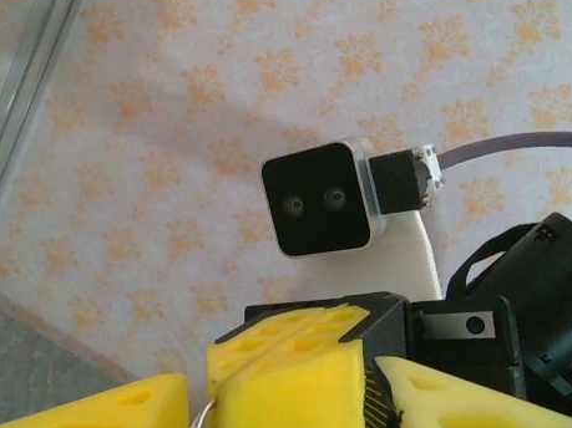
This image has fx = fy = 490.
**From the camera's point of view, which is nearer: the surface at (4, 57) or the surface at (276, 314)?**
The surface at (276, 314)

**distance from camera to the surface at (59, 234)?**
About 0.677 m

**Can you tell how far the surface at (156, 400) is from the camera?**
About 0.079 m

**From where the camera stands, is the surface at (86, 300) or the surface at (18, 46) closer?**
The surface at (18, 46)

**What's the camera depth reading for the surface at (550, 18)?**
About 0.526 m

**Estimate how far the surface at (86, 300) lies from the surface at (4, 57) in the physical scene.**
About 0.343 m

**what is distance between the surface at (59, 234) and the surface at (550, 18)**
About 0.666 m

